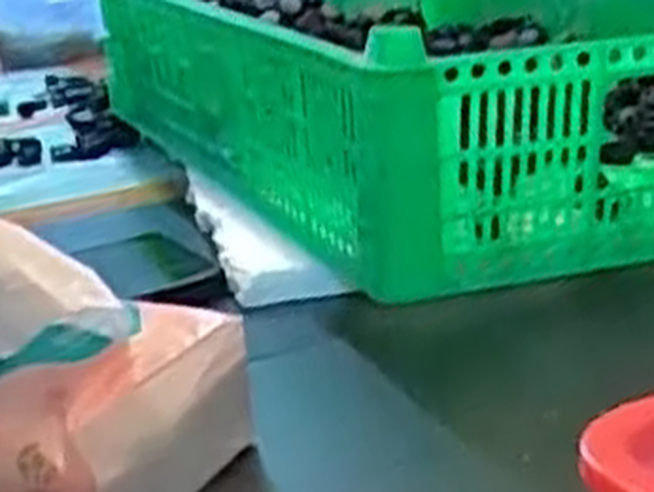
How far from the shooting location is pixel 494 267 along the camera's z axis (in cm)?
59.5

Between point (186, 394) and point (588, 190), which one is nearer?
point (186, 394)

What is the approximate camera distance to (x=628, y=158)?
2.322 ft

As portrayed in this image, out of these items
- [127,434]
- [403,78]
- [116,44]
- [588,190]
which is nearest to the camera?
[127,434]

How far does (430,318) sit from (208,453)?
16.2cm

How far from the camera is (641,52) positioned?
0.585 m

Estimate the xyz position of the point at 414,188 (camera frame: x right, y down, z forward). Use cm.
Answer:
(3.6, -2.4, 57.0)

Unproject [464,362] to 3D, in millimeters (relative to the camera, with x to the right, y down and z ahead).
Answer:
(61, 52, 602)

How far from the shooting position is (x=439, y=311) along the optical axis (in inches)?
23.24

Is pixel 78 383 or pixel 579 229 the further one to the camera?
pixel 579 229

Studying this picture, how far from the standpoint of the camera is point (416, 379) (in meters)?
0.602

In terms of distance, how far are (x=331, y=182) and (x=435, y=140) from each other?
91mm

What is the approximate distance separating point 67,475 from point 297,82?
10.93 inches

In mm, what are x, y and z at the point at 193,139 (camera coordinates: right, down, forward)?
(-83, -66, 846)

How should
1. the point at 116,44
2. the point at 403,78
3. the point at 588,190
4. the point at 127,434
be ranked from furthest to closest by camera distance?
1. the point at 116,44
2. the point at 588,190
3. the point at 403,78
4. the point at 127,434

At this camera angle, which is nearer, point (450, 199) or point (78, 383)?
point (78, 383)

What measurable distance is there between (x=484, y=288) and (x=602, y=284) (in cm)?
6.1

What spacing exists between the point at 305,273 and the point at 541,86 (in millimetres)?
137

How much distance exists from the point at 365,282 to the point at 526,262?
71 mm

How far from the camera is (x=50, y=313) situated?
1.467ft

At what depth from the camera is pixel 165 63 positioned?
0.832 meters

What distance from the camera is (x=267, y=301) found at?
62.9cm

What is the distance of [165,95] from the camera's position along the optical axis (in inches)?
33.56
